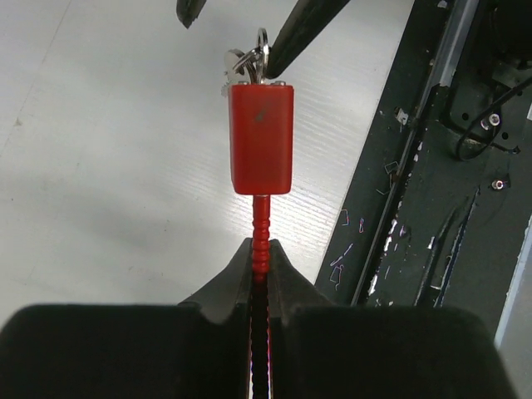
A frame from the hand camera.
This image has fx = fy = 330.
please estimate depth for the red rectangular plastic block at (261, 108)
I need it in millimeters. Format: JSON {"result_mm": 86}
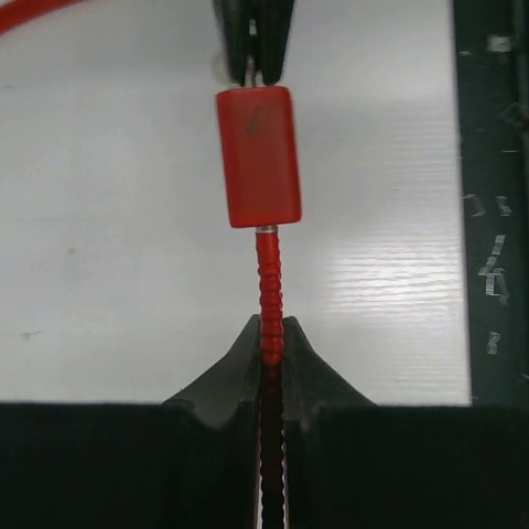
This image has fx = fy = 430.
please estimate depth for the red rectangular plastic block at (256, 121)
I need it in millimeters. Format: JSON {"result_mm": 94}
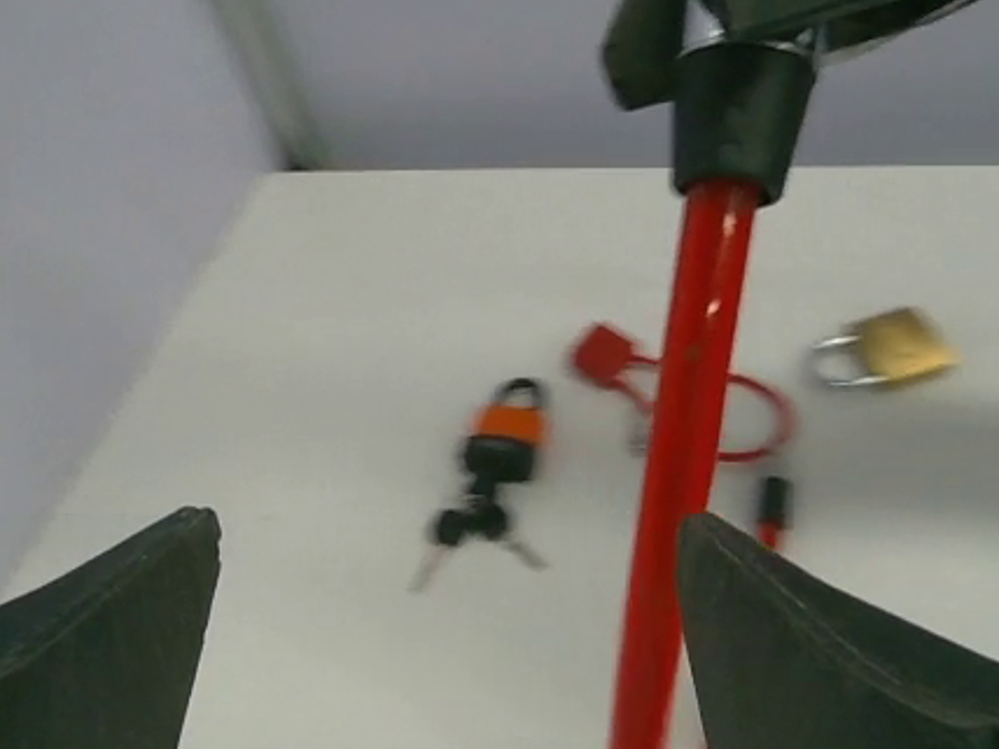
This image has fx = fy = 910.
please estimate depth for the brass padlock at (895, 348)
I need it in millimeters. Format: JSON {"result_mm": 503}
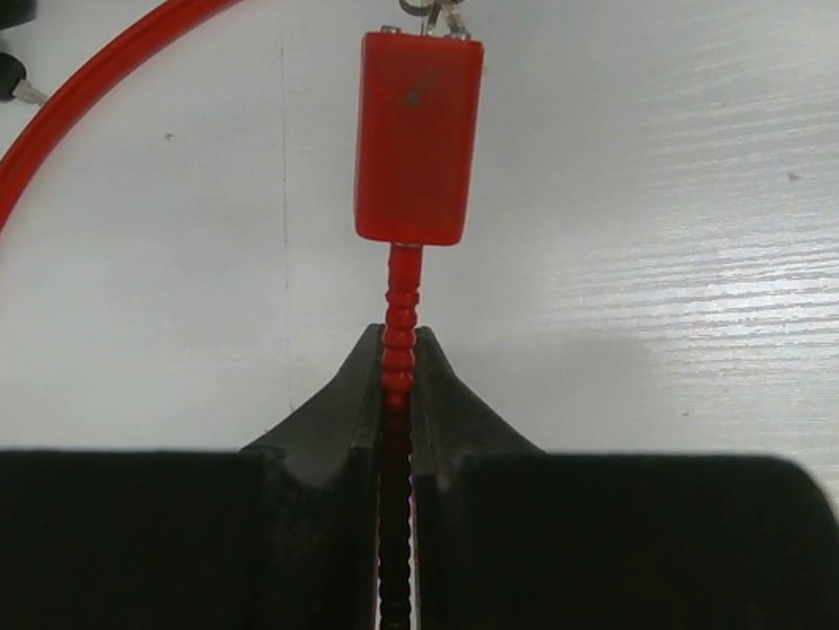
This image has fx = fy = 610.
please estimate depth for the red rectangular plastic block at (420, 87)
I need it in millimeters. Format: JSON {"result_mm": 87}
